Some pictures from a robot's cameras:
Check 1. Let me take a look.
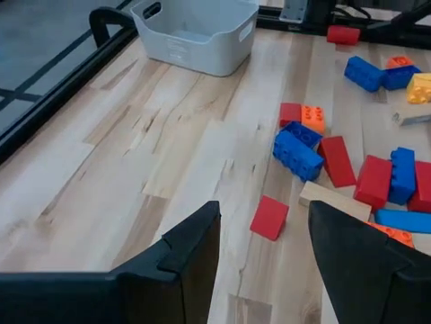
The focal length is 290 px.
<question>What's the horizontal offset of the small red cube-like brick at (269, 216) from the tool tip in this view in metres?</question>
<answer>0.024 m right, more or less.</answer>
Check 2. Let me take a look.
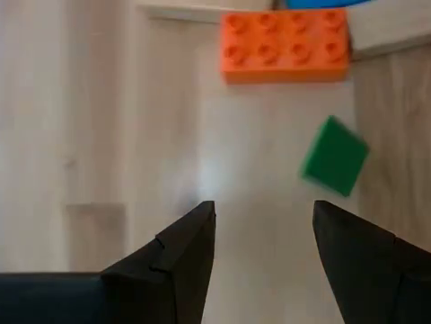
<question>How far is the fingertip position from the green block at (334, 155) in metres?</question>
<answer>That's about 0.053 m.</answer>
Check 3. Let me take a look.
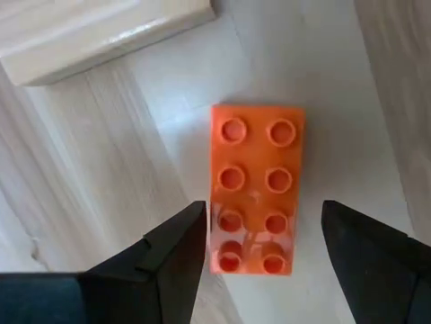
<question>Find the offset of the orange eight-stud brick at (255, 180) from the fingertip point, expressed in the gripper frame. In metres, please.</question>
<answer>Go 0.003 m left, 0.014 m up and 0.001 m forward.</answer>
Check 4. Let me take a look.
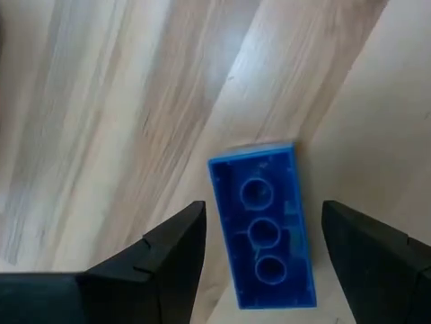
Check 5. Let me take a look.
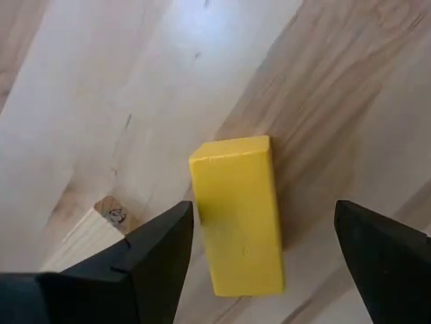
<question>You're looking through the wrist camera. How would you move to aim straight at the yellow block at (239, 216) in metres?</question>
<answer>Jog 0.009 m left and 0.000 m down.</answer>
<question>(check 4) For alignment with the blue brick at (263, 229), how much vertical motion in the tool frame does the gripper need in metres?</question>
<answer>Shift 0.012 m down to line up.</answer>
